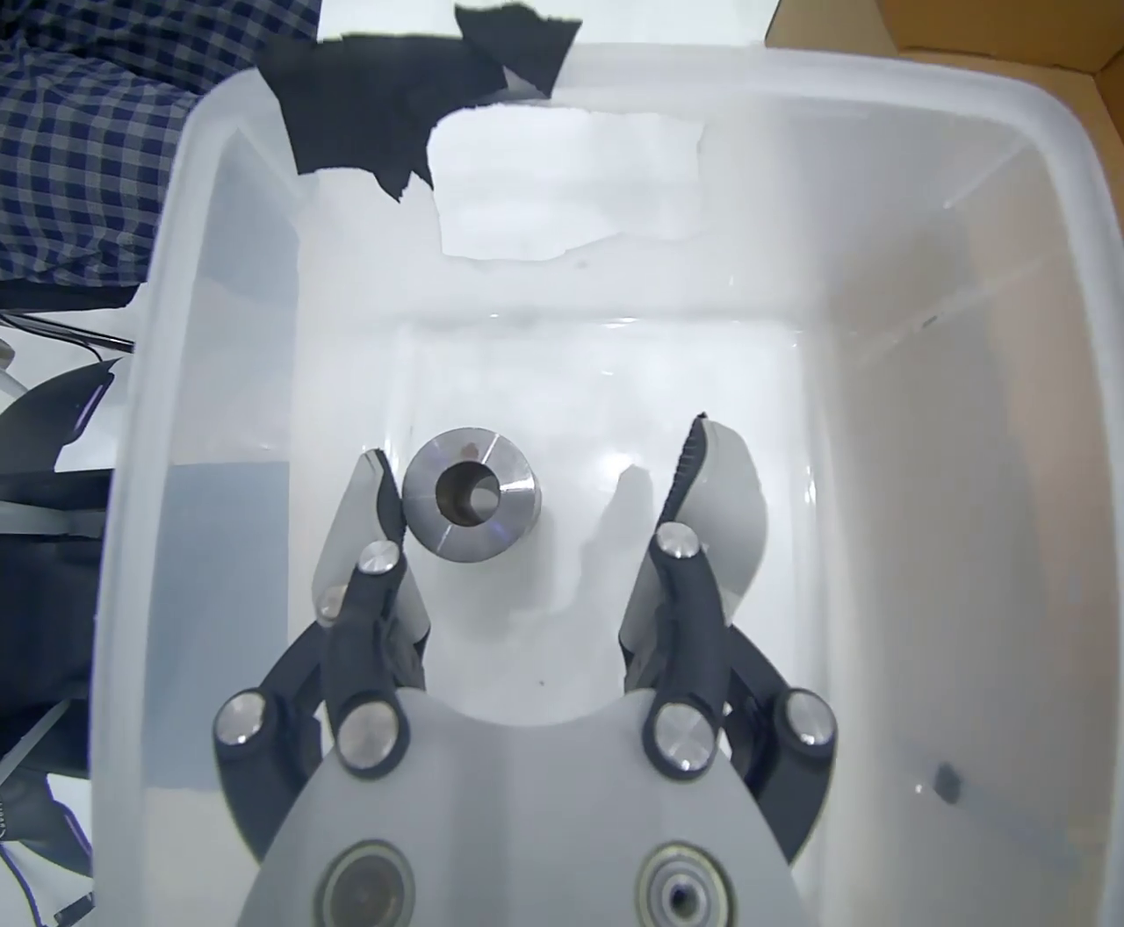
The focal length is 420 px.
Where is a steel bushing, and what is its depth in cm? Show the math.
Location: (469, 504)
Endpoints: (416, 536), (520, 453)
Apparent size = √((520 − 416)² + (536 − 453)²) = 133 px
Real size ≈ 3.6 cm
Distance = focal length × real size / apparent size = 420 × 3.6 / 133 = 11.4 cm
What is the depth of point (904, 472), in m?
0.12
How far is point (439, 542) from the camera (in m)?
0.11
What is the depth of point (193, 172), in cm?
8.3
